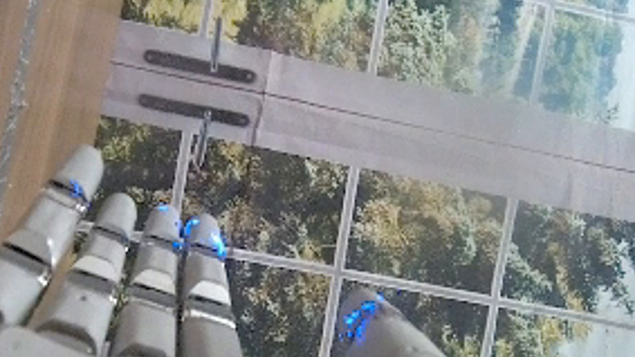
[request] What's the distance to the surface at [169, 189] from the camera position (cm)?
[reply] 54.3
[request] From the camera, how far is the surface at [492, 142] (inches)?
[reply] 25.7
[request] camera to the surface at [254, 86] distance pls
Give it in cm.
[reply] 57.8
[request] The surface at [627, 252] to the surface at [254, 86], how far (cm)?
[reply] 48.8
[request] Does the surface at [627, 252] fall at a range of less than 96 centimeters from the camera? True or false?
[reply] true
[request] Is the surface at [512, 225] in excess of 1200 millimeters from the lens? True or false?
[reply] false
